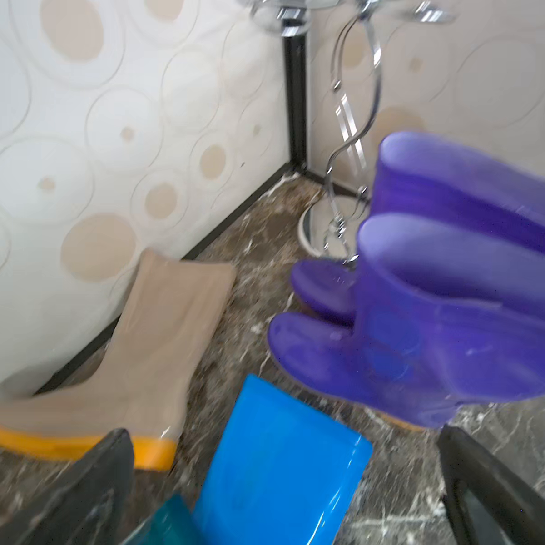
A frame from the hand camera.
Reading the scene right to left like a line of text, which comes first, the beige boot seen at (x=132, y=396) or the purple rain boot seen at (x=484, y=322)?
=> the purple rain boot
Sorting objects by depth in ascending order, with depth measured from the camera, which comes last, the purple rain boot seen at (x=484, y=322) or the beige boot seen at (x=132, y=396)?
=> the beige boot
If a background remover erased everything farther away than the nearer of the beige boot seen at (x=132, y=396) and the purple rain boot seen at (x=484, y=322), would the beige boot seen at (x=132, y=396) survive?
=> no
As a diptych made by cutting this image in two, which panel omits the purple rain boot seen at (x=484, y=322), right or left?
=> left
